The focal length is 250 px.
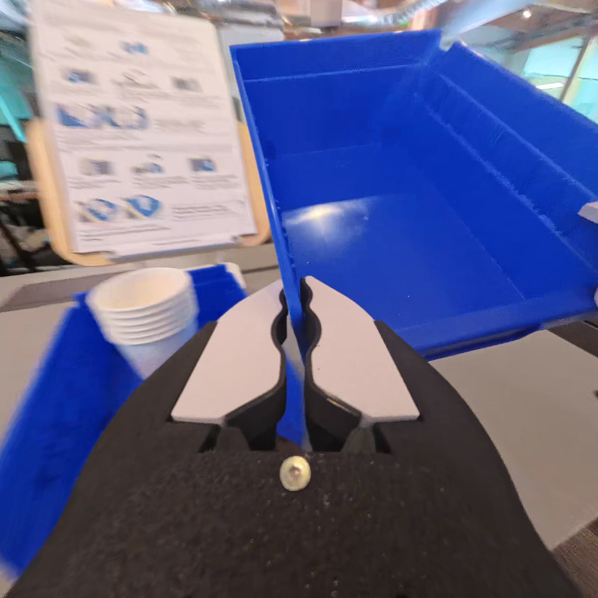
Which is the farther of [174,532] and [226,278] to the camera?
[226,278]

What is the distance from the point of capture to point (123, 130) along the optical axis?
1.334ft

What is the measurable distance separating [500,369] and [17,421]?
537mm

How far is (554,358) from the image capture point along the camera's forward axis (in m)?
0.379

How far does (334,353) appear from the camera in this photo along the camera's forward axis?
0.081 metres

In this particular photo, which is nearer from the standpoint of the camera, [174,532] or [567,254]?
[174,532]

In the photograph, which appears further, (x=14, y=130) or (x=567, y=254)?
(x=14, y=130)

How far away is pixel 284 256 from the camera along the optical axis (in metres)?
0.119

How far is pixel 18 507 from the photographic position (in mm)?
170

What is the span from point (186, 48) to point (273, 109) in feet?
1.180

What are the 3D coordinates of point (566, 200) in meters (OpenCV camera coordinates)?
(0.185, -0.069, 0.174)

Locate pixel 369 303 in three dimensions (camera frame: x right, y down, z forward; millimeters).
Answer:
(59, 4, 209)

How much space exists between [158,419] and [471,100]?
12.91 inches

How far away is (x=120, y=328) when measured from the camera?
24.1 centimetres

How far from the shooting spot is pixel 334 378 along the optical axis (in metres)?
0.073

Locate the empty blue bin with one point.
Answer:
(420, 200)

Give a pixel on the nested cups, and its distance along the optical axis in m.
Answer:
(145,310), 0.235 m

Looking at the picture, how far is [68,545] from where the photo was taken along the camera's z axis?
0.043 m

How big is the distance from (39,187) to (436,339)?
1.818ft
